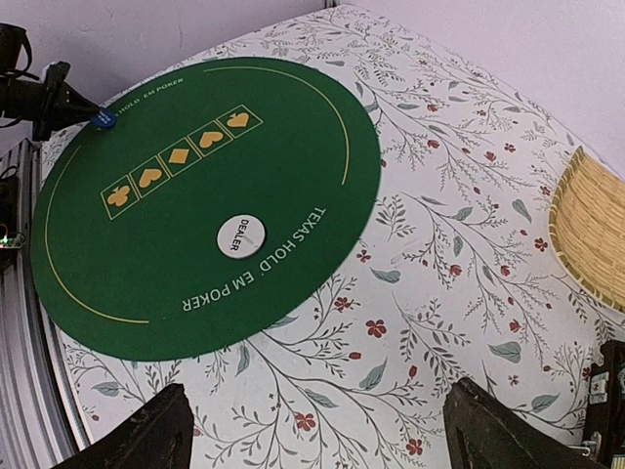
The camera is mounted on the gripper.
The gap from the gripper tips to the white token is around 23.9 cm.
